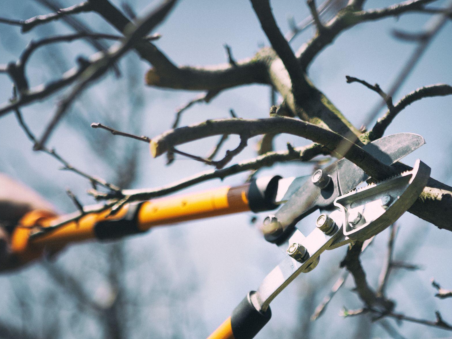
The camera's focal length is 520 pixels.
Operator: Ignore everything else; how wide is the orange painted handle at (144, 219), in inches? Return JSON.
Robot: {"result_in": 1.1}
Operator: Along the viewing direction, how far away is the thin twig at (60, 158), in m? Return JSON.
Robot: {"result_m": 0.481}
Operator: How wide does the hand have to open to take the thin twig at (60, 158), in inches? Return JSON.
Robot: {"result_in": 0.2}
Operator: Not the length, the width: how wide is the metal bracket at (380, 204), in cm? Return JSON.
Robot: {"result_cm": 3.0}
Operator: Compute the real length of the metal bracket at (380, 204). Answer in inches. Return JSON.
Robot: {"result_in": 3.6}
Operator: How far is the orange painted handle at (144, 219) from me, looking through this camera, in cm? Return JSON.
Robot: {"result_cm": 53.4}
